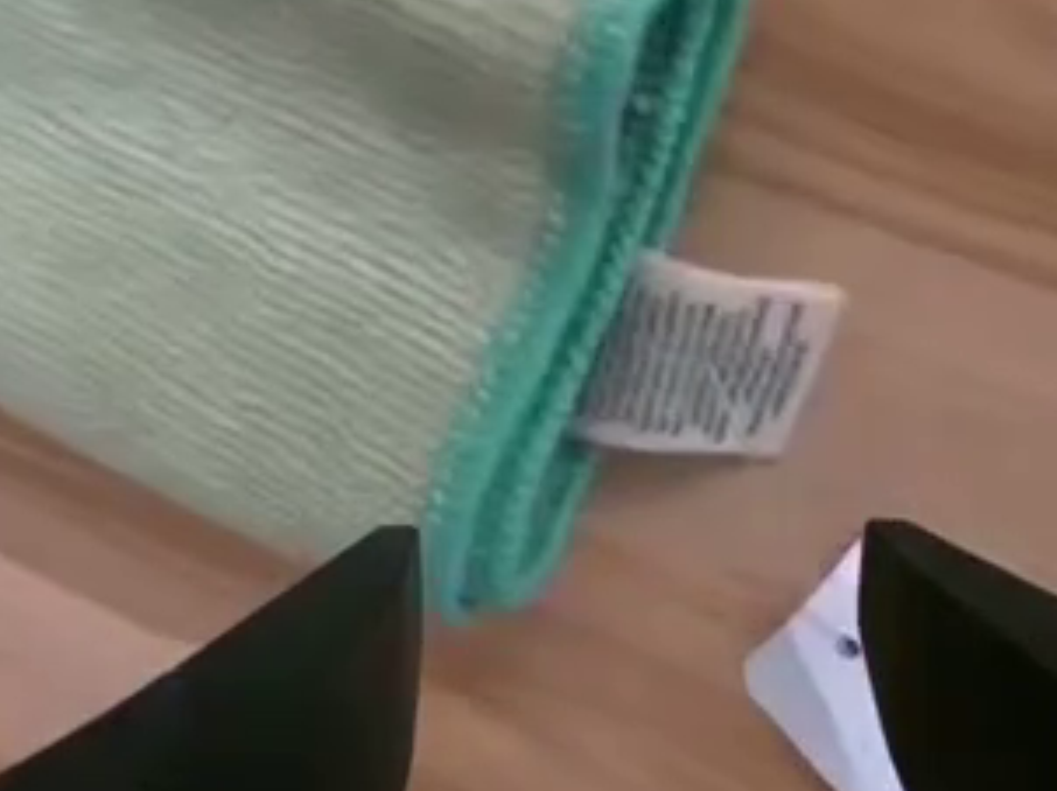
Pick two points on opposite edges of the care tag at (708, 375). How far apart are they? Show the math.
Actual size ≈ 2.3 cm
Endpoints: (695, 453), (726, 274)
Size in pixels = √((726 - 695)² + (453 - 274)²) = 182 px
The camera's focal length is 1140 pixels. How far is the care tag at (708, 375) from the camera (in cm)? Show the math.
Depth = focal length × actual size / size in pixels = 1140 × 2.3 / 182 = 14.4 cm
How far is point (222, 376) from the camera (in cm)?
13.9
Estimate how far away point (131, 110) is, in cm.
13.9
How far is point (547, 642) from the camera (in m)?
0.158
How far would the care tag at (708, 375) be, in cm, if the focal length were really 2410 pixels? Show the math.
Depth = focal length × actual size / size in pixels = 2410 × 2.3 / 182 = 30.5 cm
